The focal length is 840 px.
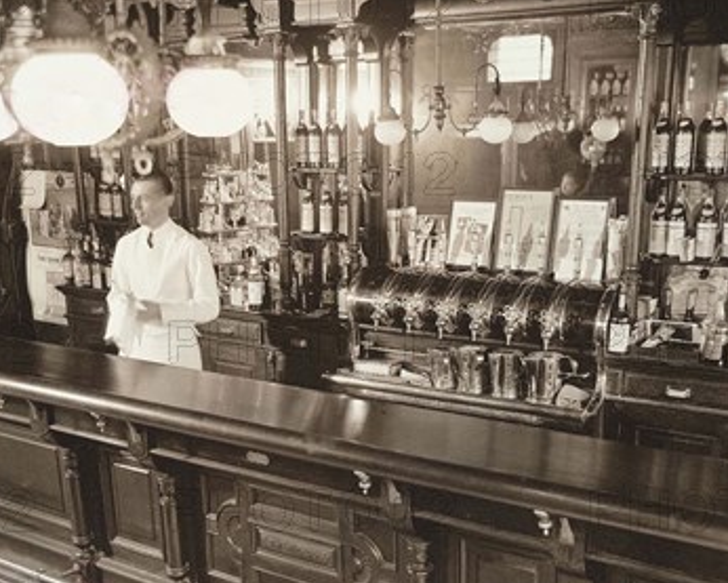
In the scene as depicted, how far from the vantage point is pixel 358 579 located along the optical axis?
11.1 feet

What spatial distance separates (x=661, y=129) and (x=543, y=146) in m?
0.92

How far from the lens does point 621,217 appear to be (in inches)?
203

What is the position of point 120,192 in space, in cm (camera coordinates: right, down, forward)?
(-203, -82, 709)

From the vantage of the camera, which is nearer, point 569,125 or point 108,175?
point 108,175

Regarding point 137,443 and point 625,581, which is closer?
point 625,581

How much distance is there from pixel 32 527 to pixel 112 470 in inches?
31.6

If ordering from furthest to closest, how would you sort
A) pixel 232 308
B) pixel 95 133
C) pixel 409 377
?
1. pixel 232 308
2. pixel 409 377
3. pixel 95 133

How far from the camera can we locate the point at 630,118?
5.29m

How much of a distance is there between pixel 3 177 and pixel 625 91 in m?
5.92

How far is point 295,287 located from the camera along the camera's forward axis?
618cm

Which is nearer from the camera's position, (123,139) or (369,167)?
(123,139)

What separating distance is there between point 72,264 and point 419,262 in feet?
11.0

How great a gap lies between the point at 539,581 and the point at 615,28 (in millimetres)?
3642

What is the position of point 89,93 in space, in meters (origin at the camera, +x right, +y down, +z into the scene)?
(-0.73, -0.53, 2.27)

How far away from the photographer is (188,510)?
12.5ft

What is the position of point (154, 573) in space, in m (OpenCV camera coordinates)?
(-1.01, 1.36, 4.03)

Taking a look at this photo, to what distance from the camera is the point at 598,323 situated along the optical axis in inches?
181

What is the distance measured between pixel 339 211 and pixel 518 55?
1601 millimetres

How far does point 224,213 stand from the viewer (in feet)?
21.4

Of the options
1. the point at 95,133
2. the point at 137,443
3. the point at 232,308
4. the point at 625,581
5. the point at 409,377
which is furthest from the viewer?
the point at 232,308

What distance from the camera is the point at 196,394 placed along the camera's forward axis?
3633mm

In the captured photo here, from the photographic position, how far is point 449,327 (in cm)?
506
